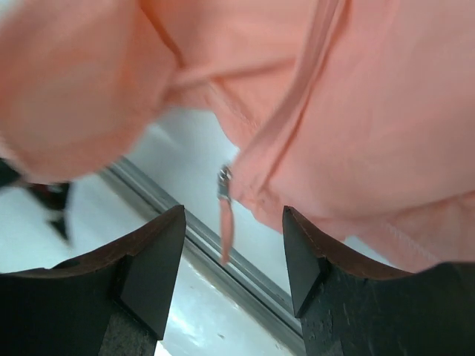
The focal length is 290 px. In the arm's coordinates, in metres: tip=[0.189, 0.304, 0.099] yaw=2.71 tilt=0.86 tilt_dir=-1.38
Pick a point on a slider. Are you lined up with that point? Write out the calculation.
Slider: at (223, 183)
Where the gripper would land if lowered straight down: (288, 187)
Gap right in the picture ≈ -0.062 m
Gap up in the picture ≈ -0.007 m
Picture right, in the arm's axes = (cos(yaw), sin(yaw)) = (cos(2.71), sin(2.71)) = (-0.908, 0.418)
Picture up, in the arm's axes = (-sin(yaw), cos(yaw)) = (-0.418, -0.908)
Move = gap right × picture right + gap up × picture up = -0.062 × (-0.908, 0.418) + (-0.007) × (-0.418, -0.908) = (0.059, -0.020) m
Target = tip + move = (0.189, 0.304) + (0.059, -0.020) = (0.248, 0.284) m
Distance to move = √(0.059² + (-0.020)²) = 0.062 m
Lined up (within 0.02 m)? 0.062 ≥ 0.02, so no
